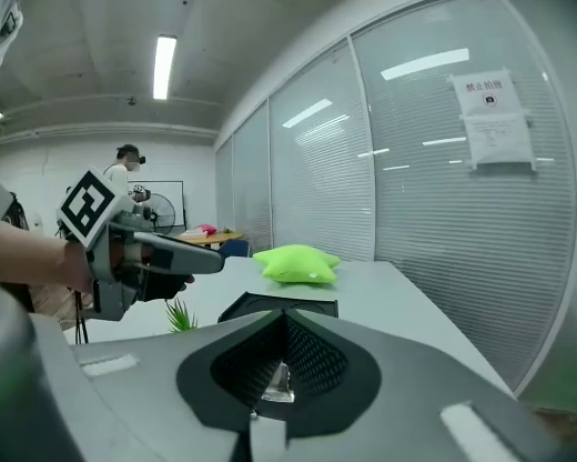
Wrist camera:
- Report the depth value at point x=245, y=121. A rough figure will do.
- Roughly 2.0 meters.
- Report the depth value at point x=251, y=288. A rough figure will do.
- Roughly 0.6 meters.
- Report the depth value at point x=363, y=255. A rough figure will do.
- Roughly 1.0 meters.
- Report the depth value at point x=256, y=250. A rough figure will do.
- Roughly 2.0 meters.
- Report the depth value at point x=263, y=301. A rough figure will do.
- Roughly 0.4 meters.
